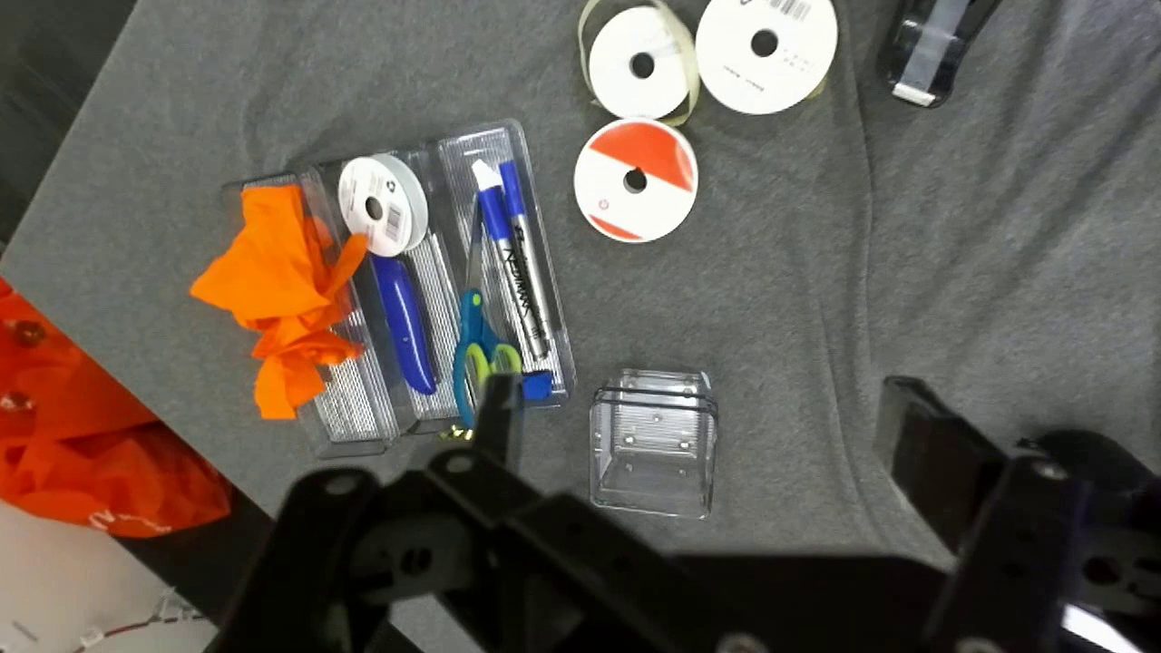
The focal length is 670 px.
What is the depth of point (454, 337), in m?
0.60
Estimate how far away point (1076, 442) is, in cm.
54.8
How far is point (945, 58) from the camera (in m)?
0.44
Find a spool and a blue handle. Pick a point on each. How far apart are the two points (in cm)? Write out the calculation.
Spool: at (635, 178), depth ≈ 55.0 cm
Blue handle: at (396, 291), depth ≈ 56.9 cm
Gap in the image plane ≈ 22.3 cm
Depth gap = 56.9 - 55.0 = 1.9 cm
Total distance = √(gap in the image plane² + depth gap²) = √(22.3² + 1.9²) = 22.4 cm
